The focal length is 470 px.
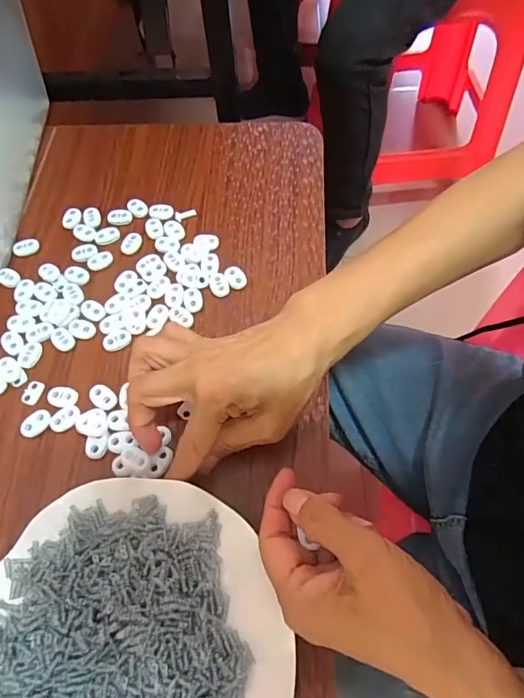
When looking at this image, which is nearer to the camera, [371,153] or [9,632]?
[9,632]

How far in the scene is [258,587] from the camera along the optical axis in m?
0.276

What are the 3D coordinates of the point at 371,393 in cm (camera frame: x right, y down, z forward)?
(11.4, 4.5, 49.1)

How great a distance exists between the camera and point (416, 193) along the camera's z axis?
112.5 cm

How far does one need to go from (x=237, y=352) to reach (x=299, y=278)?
0.133 m

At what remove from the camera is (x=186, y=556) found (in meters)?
0.287

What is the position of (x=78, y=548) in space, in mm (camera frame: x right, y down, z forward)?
(-113, 122, 288)

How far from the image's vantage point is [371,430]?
0.489 m

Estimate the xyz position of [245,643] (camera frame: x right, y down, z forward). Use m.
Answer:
(-0.009, 0.167, 0.269)

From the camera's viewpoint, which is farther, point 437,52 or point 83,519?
point 437,52

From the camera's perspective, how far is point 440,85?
47.06 inches

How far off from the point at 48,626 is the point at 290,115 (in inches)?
51.21

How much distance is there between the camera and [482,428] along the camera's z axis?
1.447ft

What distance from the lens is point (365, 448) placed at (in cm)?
49.6

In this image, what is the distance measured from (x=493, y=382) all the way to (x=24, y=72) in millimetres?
570

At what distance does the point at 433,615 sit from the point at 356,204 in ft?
2.679

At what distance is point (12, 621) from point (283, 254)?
32.5cm

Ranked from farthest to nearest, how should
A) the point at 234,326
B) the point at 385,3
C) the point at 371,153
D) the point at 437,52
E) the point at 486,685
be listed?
the point at 437,52 > the point at 371,153 > the point at 385,3 > the point at 234,326 > the point at 486,685

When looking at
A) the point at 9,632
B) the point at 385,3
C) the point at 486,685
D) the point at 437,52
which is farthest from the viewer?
the point at 437,52

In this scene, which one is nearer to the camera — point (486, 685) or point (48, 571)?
point (486, 685)

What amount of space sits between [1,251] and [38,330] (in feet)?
0.294

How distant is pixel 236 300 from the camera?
39.1 cm

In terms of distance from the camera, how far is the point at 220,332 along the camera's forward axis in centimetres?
38.0
